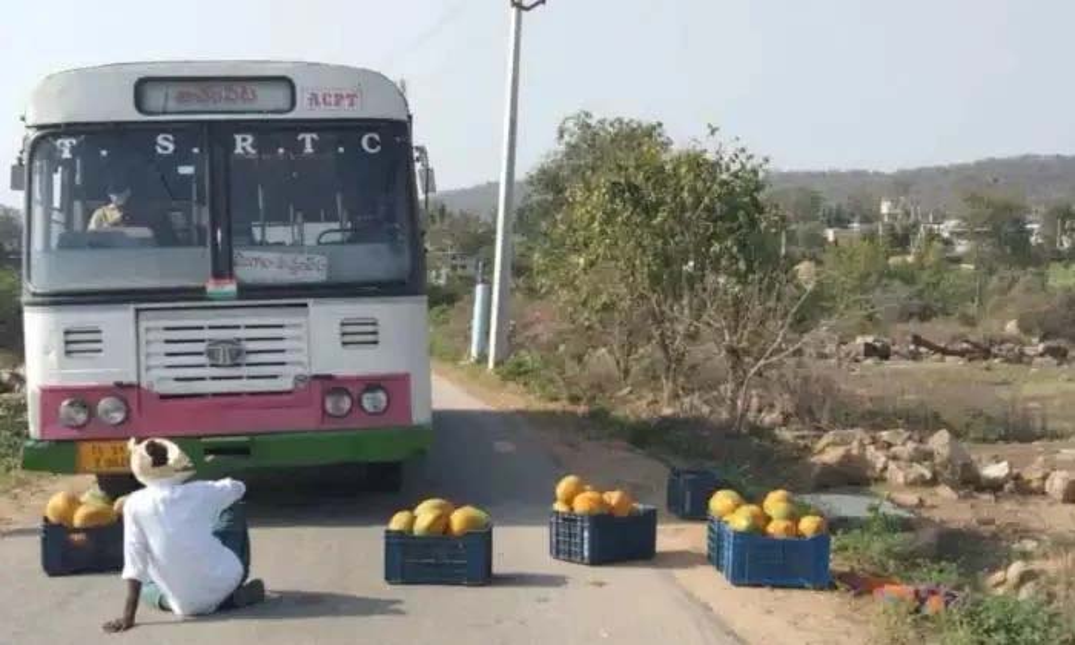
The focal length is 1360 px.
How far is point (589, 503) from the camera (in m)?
8.422
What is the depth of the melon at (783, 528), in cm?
781.2
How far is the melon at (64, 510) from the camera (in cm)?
825.8
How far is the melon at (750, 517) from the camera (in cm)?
792.8
